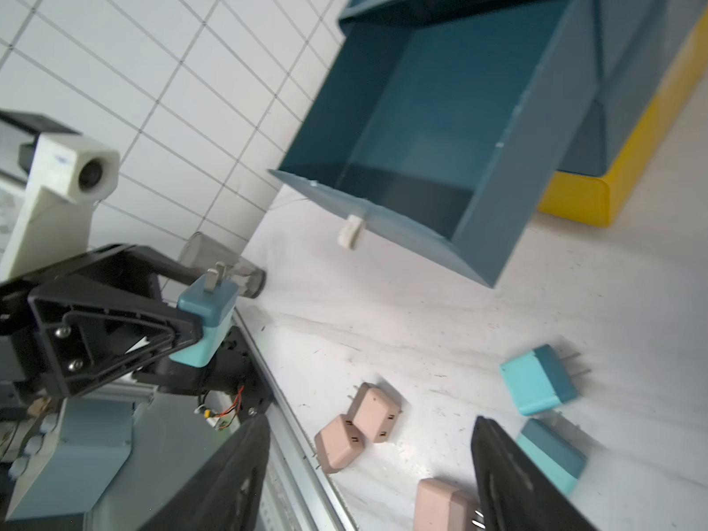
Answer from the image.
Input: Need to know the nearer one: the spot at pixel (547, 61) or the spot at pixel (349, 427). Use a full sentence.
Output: Between the spot at pixel (547, 61) and the spot at pixel (349, 427), the lens is nearest to the spot at pixel (547, 61).
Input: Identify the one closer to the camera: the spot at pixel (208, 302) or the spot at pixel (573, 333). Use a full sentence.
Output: From the camera's viewpoint, the closer of the spot at pixel (208, 302) and the spot at pixel (573, 333) is the spot at pixel (208, 302).
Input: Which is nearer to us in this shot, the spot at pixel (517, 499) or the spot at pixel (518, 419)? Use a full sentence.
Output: For the spot at pixel (517, 499) versus the spot at pixel (518, 419), closer to the camera is the spot at pixel (517, 499).
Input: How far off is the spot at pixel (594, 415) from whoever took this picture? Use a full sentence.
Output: The spot at pixel (594, 415) appears at a camera distance of 22.0 centimeters.
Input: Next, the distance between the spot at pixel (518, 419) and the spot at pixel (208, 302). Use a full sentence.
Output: The segment joining the spot at pixel (518, 419) and the spot at pixel (208, 302) has a length of 26.2 centimeters.
